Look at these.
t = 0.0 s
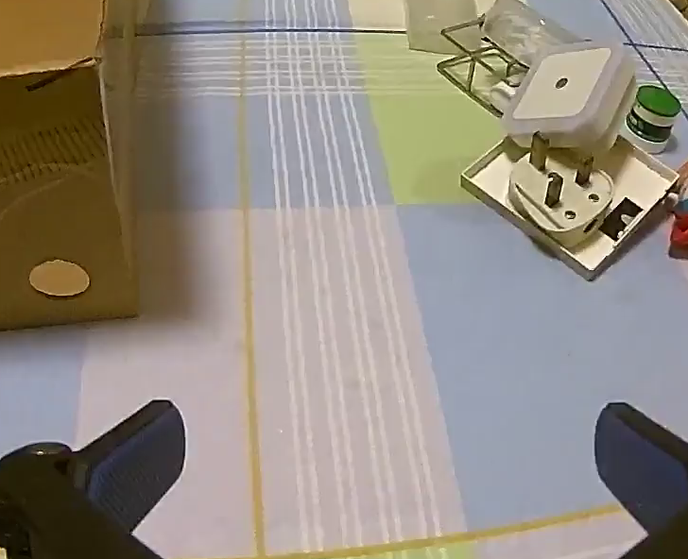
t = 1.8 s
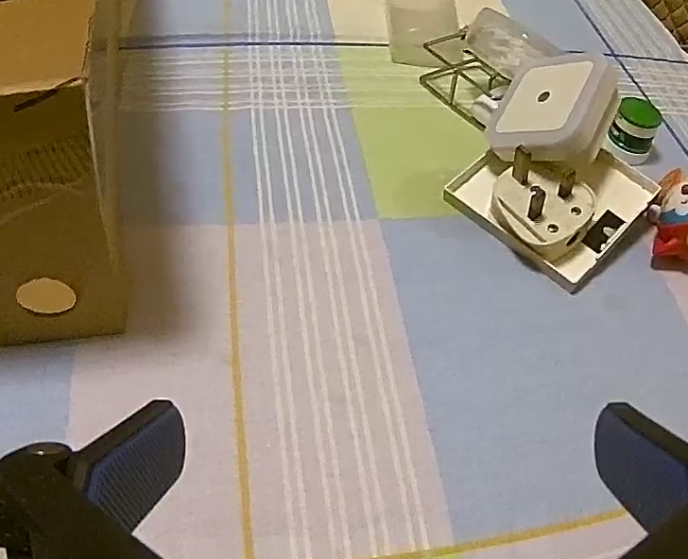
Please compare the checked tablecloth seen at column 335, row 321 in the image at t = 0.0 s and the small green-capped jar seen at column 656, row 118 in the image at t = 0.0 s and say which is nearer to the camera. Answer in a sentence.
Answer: Comparing the checked tablecloth seen at column 335, row 321 in the image at t = 0.0 s and the small green-capped jar seen at column 656, row 118 in the image at t = 0.0 s, the smaller distance from the camera belongs to the checked tablecloth.
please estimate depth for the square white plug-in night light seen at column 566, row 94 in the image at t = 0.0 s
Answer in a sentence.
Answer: The z-distance from the camera to the square white plug-in night light seen at column 566, row 94 in the image at t = 0.0 s is 33.7 cm.
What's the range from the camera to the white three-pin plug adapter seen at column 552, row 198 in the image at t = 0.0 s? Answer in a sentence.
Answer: The white three-pin plug adapter seen at column 552, row 198 in the image at t = 0.0 s lies at roughly 33.7 cm from the camera.
